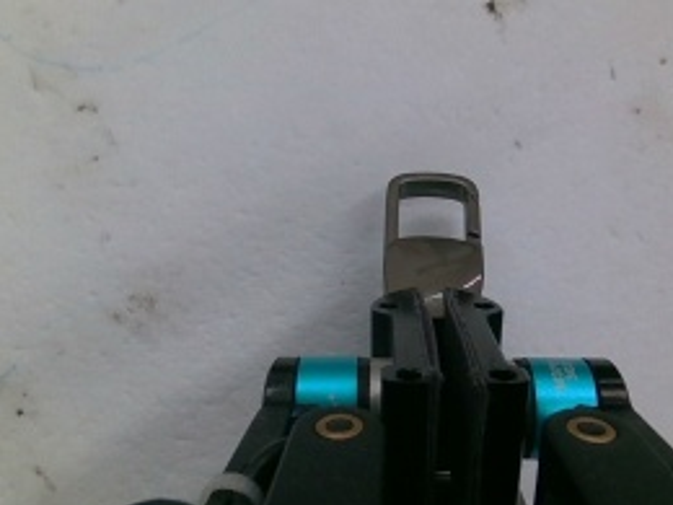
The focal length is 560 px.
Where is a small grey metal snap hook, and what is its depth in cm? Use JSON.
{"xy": [433, 247], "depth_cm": 11.9}
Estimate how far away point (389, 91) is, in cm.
15.5
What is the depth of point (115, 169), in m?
0.142
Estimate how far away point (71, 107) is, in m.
0.145
